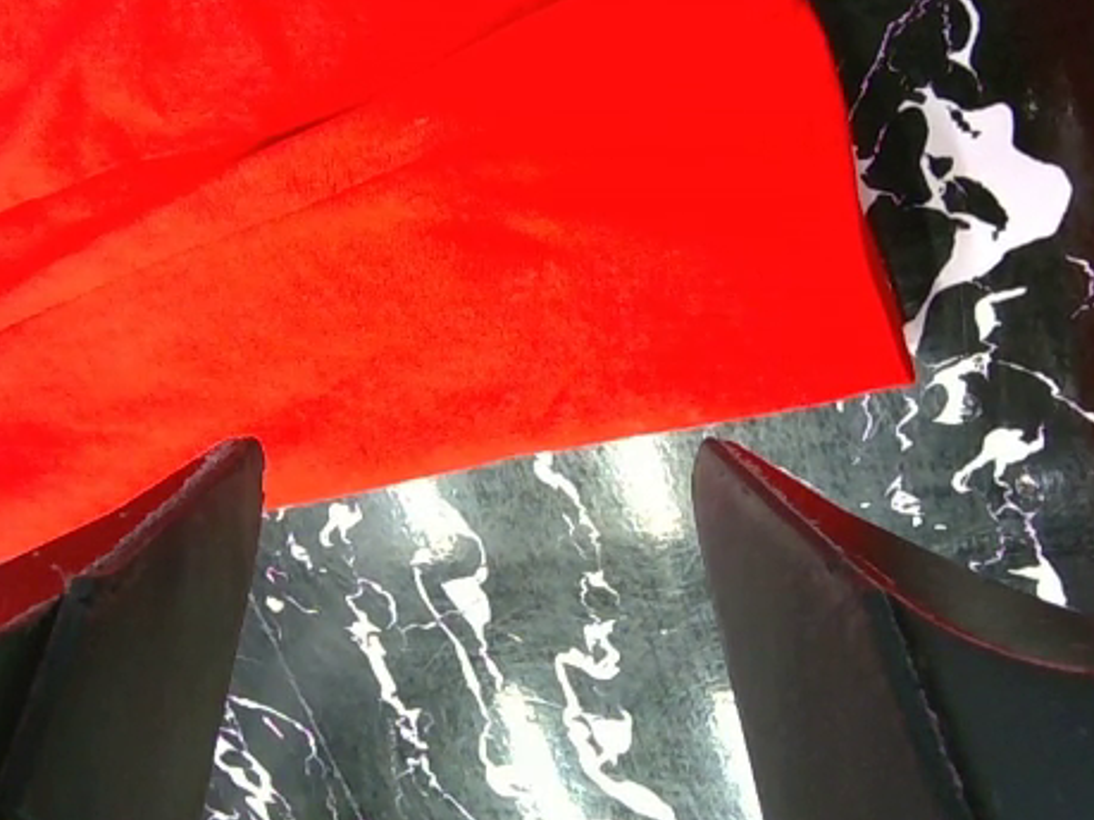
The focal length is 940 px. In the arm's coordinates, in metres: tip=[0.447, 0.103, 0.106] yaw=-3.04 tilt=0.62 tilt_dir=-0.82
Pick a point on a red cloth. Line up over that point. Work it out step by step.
Red cloth: at (363, 113)
Spot straight below the gripper: (625, 287)
Offset right in the image ≈ -0.068 m
Offset up in the image ≈ 0.038 m
Image right, in the arm's axes = (cos(yaw), sin(yaw)) = (cos(-3.04), sin(-3.04)) = (-0.995, -0.101)
Image up, in the arm's axes = (-sin(yaw), cos(yaw)) = (0.101, -0.995)
Move = offset right · image right + offset up · image up = -0.068 · (-0.995, -0.101) + 0.038 · (0.101, -0.995) = (0.071, -0.031) m
Goal = tip + move = (0.447, 0.103) + (0.071, -0.031) = (0.518, 0.072) m
Distance to move = √(0.071² + (-0.031)²) = 0.077 m
Already lined up (within 0.02 m)? 0.077 ≥ 0.02, so no
